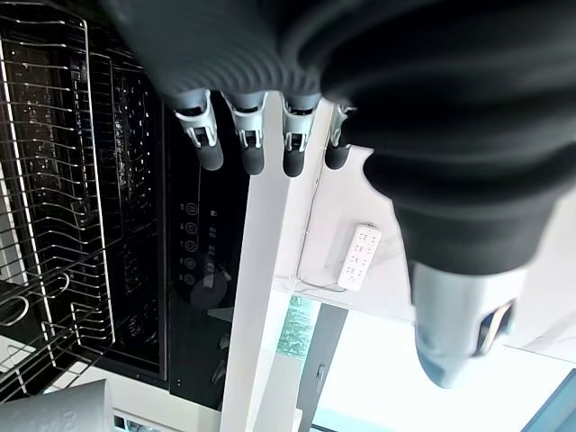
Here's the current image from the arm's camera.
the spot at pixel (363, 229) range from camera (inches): 31.5
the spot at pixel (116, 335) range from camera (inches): 16.5
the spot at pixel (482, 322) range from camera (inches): 3.2
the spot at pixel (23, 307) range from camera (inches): 15.1
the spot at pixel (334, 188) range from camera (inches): 31.0
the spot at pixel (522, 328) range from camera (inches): 31.2
